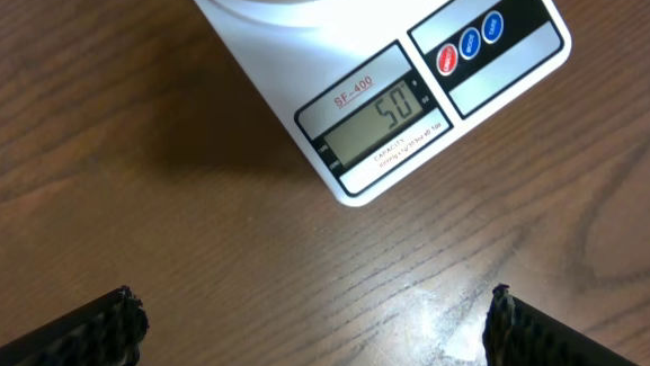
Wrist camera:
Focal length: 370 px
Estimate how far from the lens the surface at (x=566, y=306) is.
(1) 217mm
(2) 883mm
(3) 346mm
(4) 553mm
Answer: 1
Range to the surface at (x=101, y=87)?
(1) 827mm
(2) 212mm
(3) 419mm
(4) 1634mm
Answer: 2
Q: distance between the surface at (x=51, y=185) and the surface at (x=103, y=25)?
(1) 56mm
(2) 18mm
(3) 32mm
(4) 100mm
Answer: 4
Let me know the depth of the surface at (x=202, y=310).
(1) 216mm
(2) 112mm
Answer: 1
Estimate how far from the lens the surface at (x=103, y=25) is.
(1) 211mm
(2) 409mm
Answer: 1
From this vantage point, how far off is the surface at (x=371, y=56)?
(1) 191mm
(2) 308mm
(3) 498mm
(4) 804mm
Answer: 1
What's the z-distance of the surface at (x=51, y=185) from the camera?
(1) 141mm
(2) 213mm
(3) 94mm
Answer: 2
